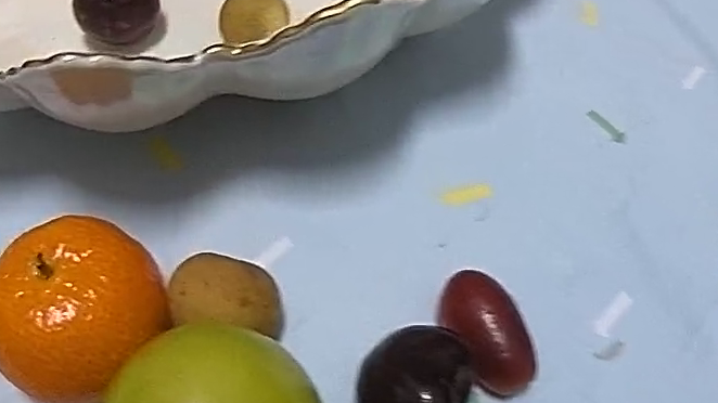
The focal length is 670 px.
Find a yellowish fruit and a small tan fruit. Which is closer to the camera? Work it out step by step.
Yellowish fruit: pixel (253, 13), depth ≈ 20.1 cm
Small tan fruit: pixel (226, 297), depth ≈ 15.3 cm
Comparison: 15.3 < 20.1
Closer to the camera: small tan fruit
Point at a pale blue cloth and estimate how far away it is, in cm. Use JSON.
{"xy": [668, 145], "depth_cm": 19.9}
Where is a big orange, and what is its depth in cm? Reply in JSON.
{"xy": [74, 308], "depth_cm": 14.0}
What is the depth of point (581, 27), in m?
0.23
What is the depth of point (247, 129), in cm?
20.6
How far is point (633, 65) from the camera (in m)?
0.22
